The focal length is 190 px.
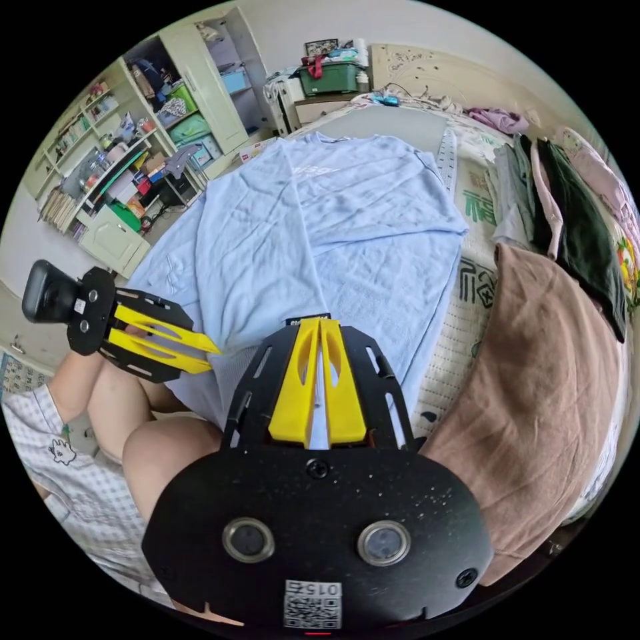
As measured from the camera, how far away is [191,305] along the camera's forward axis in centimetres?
24.8

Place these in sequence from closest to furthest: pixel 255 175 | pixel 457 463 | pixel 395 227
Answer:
pixel 457 463
pixel 395 227
pixel 255 175

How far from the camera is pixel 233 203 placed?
330 mm

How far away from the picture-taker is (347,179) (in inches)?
12.07

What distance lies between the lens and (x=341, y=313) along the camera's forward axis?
0.215 m

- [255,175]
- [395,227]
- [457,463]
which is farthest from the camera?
[255,175]

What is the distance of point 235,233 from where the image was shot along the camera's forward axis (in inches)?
11.30

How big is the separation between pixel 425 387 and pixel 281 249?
264 mm

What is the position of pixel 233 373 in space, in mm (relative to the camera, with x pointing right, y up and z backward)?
(-100, -59, -197)

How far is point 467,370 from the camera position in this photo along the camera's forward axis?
7.25 inches

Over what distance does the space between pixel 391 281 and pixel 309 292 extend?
10.3 centimetres

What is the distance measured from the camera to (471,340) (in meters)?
0.195

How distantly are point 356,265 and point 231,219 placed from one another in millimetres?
260

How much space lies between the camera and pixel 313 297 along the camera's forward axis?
22.4cm

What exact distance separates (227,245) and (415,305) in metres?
0.303

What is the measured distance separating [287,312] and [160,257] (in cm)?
36.5

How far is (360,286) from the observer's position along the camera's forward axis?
223 millimetres

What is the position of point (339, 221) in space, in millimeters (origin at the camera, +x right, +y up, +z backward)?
(31, 153, -260)

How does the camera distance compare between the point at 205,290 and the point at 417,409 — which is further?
the point at 205,290

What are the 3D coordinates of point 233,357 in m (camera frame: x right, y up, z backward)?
(-0.101, -0.041, -0.205)

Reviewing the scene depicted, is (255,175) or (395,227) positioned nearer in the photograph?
(395,227)

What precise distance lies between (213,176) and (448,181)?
2.412 meters

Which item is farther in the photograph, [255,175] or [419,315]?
[255,175]
